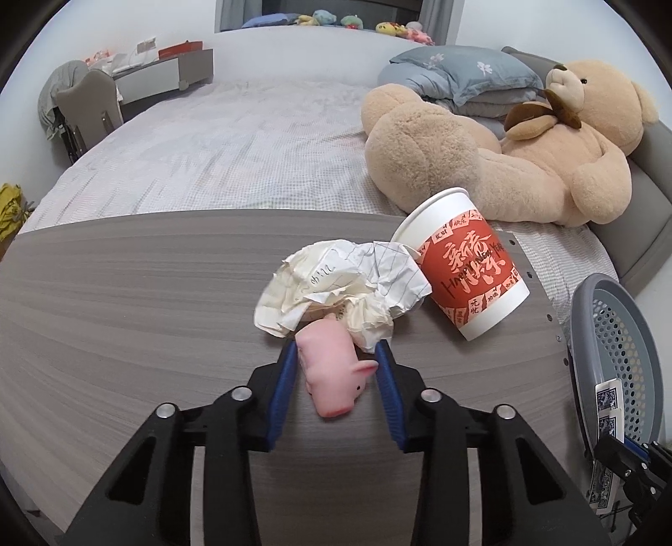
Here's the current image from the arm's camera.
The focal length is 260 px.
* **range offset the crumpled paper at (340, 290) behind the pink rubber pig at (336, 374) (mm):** 27
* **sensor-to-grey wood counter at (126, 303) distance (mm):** 143
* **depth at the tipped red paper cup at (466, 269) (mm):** 129
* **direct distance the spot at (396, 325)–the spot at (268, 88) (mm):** 1317
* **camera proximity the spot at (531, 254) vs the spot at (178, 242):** spot at (178, 242)
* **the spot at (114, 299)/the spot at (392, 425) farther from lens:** spot at (114, 299)
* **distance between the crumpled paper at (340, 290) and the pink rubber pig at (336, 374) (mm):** 45
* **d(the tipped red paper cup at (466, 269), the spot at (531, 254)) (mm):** 429
